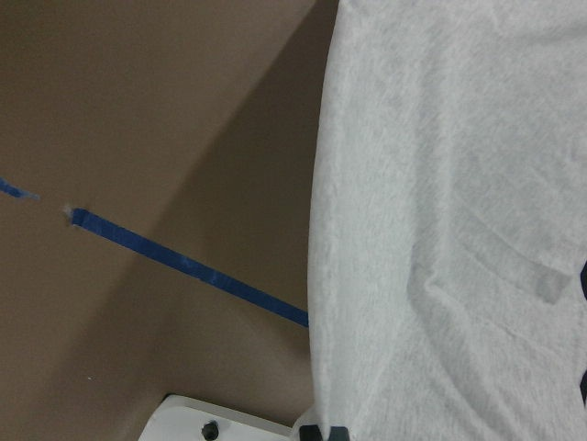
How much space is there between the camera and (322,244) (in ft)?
0.579

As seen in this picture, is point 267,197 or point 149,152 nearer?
point 149,152

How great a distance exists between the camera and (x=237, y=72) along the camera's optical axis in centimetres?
25.8

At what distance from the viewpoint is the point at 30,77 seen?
0.225 m

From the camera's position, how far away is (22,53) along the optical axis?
0.727 feet

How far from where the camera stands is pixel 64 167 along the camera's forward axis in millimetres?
239

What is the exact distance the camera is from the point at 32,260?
244mm

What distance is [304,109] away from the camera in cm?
27.4

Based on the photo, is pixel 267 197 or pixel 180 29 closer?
pixel 180 29

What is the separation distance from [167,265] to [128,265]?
0.074 feet

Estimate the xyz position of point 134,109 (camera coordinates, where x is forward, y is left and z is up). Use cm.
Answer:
(24.4, 9.1, 6.5)

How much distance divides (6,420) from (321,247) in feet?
0.765

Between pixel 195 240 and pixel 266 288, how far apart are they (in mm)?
60

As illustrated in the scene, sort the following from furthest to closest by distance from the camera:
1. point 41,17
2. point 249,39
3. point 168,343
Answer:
point 168,343
point 249,39
point 41,17

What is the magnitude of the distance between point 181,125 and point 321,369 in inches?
6.53

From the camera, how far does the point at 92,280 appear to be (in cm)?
25.7

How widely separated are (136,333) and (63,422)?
0.073 m

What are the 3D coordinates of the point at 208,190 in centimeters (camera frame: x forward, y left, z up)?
(26.6, 5.3, 2.0)

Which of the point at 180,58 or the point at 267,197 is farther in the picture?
the point at 267,197

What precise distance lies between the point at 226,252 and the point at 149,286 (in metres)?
0.052

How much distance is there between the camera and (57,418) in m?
0.269

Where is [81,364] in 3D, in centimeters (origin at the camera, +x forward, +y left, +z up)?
(26.7, 13.3, -8.8)

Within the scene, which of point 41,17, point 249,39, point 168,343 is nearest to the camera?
point 41,17
